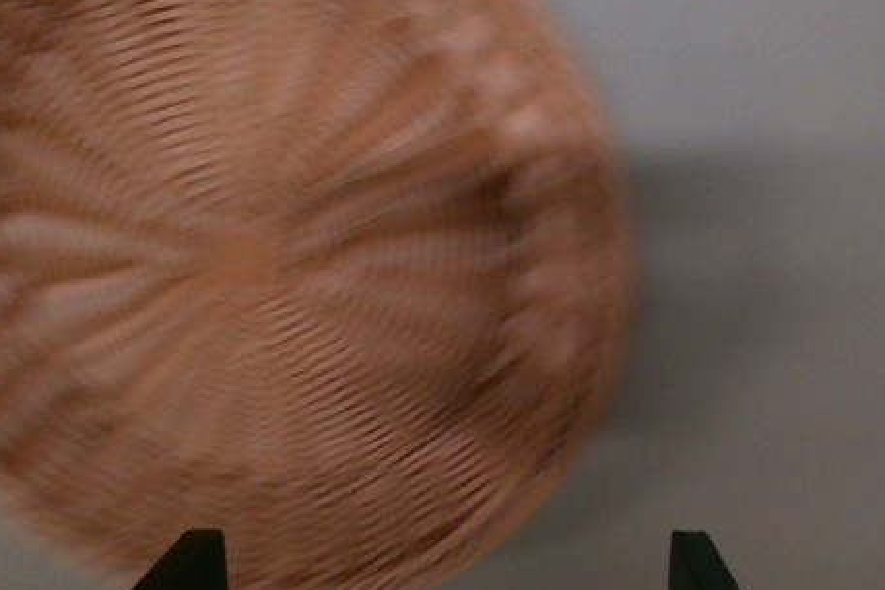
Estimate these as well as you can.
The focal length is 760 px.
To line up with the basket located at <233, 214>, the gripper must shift left.
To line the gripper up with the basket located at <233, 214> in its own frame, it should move 0.099m to the left and 0.063m up.
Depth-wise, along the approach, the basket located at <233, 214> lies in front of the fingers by 0.155m.
